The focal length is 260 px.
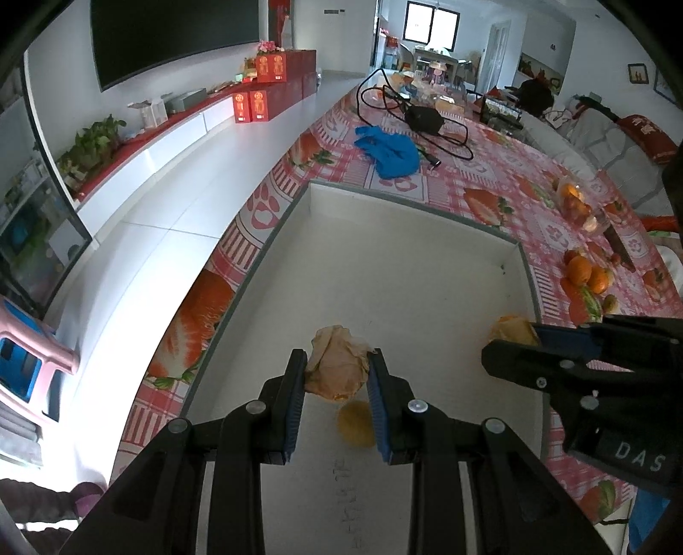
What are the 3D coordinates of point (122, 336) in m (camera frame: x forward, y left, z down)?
(0.712, 0.769, 0.165)

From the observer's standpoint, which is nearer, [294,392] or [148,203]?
[294,392]

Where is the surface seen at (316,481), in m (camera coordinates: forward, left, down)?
(0.118, 0.010, 0.106)

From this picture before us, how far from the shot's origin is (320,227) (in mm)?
231

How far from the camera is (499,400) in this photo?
5.78 inches

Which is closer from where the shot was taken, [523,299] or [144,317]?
[523,299]

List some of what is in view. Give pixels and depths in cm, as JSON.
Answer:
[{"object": "shallow white tray", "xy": [410, 204], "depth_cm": 21.5}, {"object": "tan paper-wrapped fruit", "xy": [337, 363], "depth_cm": 10.6}, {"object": "blue cloth", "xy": [390, 150], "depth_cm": 32.1}, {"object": "small brown kiwi", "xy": [357, 422], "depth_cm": 12.1}]

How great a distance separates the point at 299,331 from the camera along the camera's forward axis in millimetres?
172

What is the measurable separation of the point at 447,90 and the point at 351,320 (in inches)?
48.54

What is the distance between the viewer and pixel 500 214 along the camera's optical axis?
0.276m

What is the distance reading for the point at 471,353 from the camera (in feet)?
0.552

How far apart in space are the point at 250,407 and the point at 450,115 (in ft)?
2.368

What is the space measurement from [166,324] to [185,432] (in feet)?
2.917

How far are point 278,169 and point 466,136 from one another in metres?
0.431

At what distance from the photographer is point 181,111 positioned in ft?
4.128

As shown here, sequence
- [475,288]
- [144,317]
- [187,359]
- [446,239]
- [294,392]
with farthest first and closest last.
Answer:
[144,317] > [446,239] > [475,288] > [187,359] > [294,392]

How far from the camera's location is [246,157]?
1.384 metres

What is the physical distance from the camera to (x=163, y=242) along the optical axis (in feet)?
3.167
